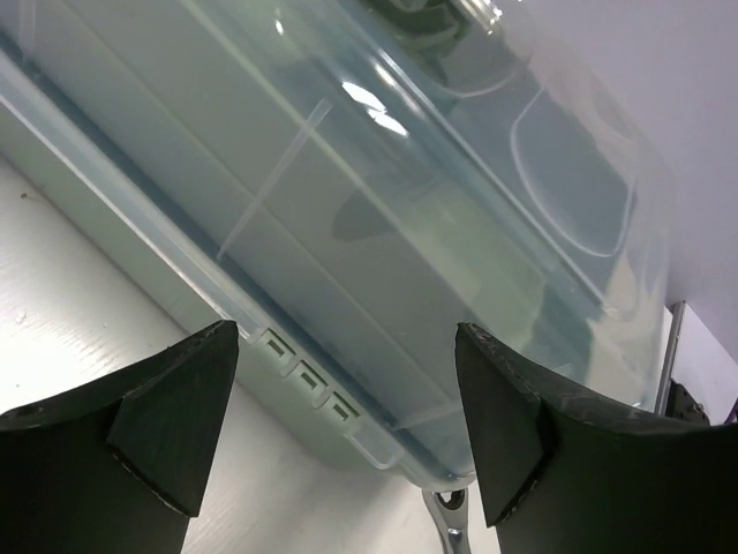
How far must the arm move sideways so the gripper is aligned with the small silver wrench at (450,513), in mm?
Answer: Right 72 millimetres.
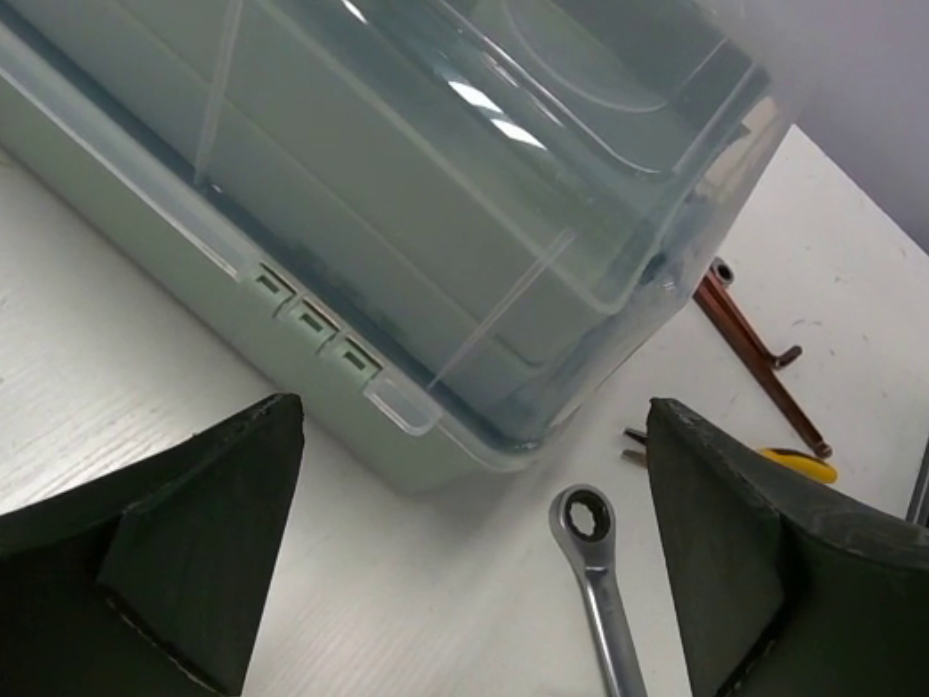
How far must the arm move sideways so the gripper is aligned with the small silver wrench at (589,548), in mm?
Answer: Right 54 millimetres.
